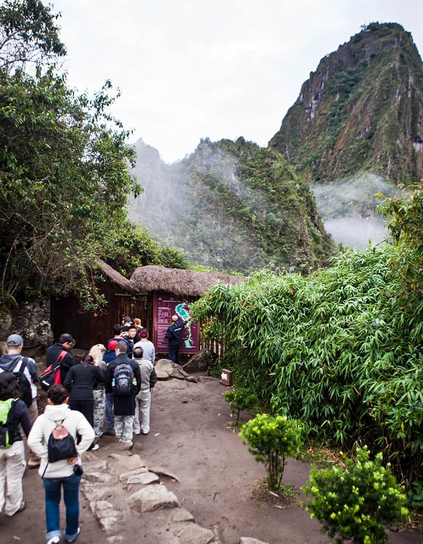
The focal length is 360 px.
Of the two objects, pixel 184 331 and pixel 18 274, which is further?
pixel 184 331

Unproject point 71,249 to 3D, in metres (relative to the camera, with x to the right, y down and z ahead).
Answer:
(-2.93, -0.47, 7.48)

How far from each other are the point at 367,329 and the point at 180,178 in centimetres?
2790

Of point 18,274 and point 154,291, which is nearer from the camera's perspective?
point 18,274

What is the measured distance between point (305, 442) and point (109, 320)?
22.3 ft

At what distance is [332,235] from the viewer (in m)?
44.5

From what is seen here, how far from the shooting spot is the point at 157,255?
1312 centimetres

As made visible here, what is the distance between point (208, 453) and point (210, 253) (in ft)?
63.2

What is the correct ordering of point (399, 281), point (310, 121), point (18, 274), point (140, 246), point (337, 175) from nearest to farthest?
point (399, 281)
point (18, 274)
point (140, 246)
point (337, 175)
point (310, 121)

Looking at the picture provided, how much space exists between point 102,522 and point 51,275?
5.97 m

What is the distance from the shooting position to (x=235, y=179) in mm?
28500

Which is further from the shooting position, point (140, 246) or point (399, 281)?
point (140, 246)

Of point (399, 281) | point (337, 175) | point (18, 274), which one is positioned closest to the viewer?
point (399, 281)

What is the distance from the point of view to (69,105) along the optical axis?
7.79 m

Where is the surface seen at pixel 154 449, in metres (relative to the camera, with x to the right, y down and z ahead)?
(-0.80, 2.47, 4.96)

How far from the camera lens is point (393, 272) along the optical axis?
5195mm

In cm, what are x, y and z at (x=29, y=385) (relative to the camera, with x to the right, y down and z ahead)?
(-195, 122, 382)

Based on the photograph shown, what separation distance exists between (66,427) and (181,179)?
29.3 m

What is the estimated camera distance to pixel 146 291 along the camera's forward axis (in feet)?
32.0

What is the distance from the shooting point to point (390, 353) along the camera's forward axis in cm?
446

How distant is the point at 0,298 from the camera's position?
7.28 meters

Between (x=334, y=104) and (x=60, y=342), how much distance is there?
65.6m

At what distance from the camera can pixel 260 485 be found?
4043mm
